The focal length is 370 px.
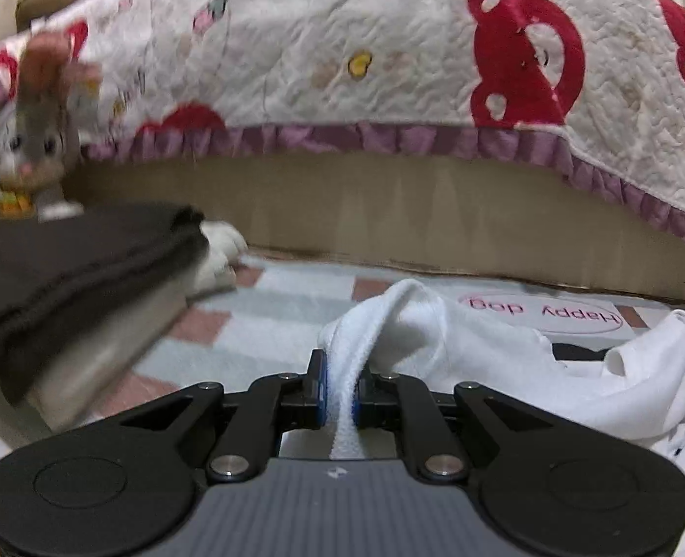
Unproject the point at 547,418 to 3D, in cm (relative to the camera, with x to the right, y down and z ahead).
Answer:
(4.9, 3.3, 7.3)

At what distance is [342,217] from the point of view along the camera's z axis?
57.6cm

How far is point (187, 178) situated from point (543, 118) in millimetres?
580

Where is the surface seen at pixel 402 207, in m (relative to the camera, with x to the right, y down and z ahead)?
(0.092, -0.108, 0.552)

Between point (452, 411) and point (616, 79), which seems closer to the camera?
point (452, 411)

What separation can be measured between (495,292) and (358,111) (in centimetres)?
32.8

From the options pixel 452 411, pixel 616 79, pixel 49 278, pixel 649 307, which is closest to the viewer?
pixel 452 411

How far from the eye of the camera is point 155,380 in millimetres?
316

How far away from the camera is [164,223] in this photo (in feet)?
1.334

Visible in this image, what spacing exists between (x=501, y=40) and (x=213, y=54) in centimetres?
44.0

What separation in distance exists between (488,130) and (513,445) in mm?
493

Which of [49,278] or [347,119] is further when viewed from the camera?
[347,119]

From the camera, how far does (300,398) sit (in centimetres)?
9.9

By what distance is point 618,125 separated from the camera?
0.409 m

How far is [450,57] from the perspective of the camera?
17.03 inches

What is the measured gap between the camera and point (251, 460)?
0.062 m

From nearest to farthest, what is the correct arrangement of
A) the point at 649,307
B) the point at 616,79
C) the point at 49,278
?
the point at 49,278 → the point at 616,79 → the point at 649,307

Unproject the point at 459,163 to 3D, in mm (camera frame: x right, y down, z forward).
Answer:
(172, -169, 503)

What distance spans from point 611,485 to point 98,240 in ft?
1.464

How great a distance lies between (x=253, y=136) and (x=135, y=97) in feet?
0.847

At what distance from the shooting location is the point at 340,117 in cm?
49.1

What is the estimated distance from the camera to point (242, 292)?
48.0 cm

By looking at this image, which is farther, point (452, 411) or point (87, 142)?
point (87, 142)
